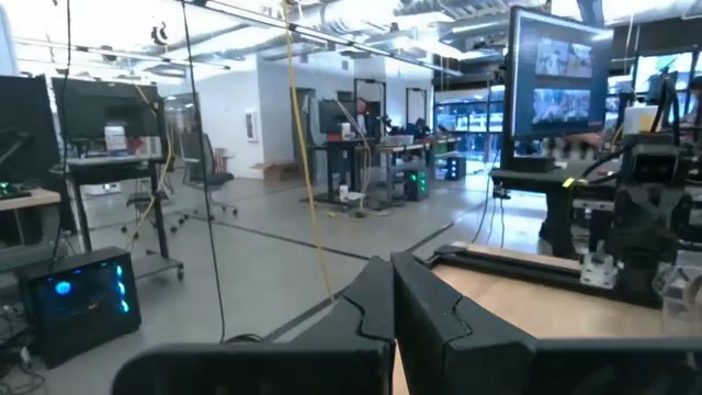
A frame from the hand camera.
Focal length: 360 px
Which is closer to where the photo was taken from, the spot at (x=580, y=103) or the spot at (x=37, y=252)?
spot at (x=580, y=103)

Which is closer to where the photo was taken from, the spot at (x=332, y=65) or the spot at (x=317, y=298)?
spot at (x=317, y=298)

Which is closer to where the photo was taken from, the spot at (x=200, y=251) or the spot at (x=632, y=335)?
spot at (x=632, y=335)

how far the spot at (x=653, y=47) from the spot at (x=200, y=251)
Give it in metres. A rough figure will do. Digits only.
6.1

